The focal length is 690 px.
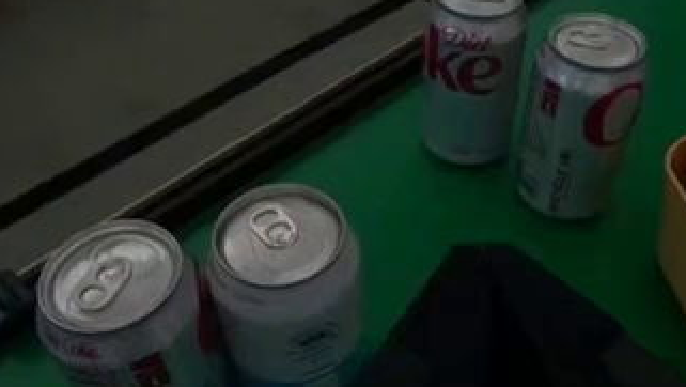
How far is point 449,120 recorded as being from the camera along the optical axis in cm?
45.5

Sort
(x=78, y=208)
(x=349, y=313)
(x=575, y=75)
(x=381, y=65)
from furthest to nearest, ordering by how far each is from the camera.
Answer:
1. (x=78, y=208)
2. (x=381, y=65)
3. (x=575, y=75)
4. (x=349, y=313)

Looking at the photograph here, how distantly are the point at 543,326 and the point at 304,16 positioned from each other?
232.1 centimetres

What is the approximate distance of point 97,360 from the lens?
27.1 cm

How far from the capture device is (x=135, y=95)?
2042mm

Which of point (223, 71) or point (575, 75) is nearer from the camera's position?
point (575, 75)

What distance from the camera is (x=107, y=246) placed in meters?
0.292

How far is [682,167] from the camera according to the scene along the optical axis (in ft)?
1.224

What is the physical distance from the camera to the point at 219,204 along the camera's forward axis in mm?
471

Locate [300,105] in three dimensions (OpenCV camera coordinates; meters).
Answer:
(-0.030, -0.065, 0.516)

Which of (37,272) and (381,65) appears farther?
(381,65)

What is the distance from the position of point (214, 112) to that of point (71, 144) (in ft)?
1.240

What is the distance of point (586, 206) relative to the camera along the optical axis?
43.0cm

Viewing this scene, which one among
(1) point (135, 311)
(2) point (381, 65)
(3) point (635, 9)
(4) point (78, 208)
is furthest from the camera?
(4) point (78, 208)

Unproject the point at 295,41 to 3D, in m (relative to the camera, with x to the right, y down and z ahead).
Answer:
(-0.145, -0.483, 2.207)

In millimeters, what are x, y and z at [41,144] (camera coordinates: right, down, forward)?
(-790, -132, 1905)

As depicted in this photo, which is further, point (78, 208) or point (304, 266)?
point (78, 208)

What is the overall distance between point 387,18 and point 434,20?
192.5 centimetres

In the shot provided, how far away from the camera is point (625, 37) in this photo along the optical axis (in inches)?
14.90

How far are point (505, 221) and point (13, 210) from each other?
1568 millimetres

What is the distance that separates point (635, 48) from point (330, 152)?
0.223 metres

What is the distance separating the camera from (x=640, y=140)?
49.6 cm
